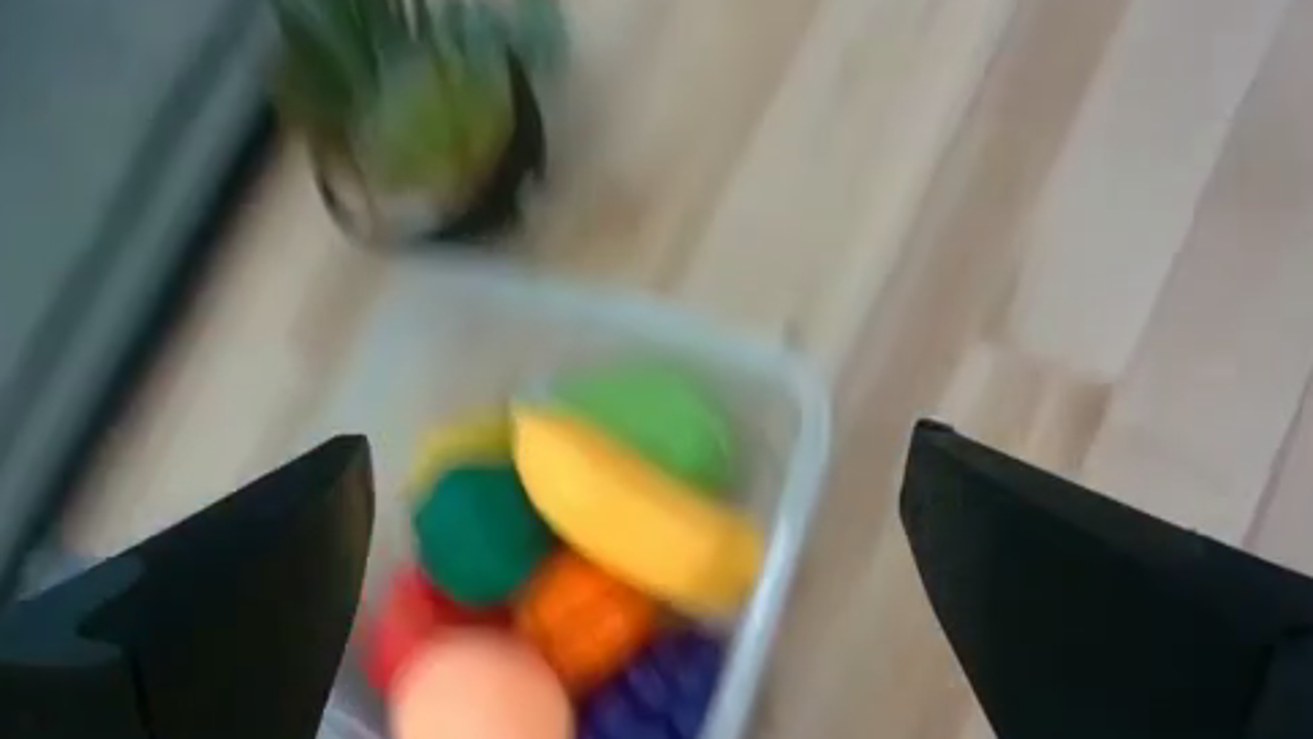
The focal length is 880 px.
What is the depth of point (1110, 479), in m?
0.266
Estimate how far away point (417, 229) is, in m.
0.359
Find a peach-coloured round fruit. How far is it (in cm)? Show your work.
Position in the image: (477, 696)
Opposite edges: (392, 713), (569, 713)
Size in the image = 569 - 392 = 177 px
True size ≈ 5.3 cm
Distance = focal length · true size / size in the image = 880 · 5.3 / 177 = 26.4 cm
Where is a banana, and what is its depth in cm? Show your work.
Position in the image: (629, 514)
Opposite edges: (596, 560), (652, 467)
Size in the image = √((652 - 596)² + (560 - 467)²) = 109 px
True size ≈ 3.2 cm
Distance = focal length · true size / size in the image = 880 · 3.2 / 109 = 25.8 cm
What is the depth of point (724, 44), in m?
0.375
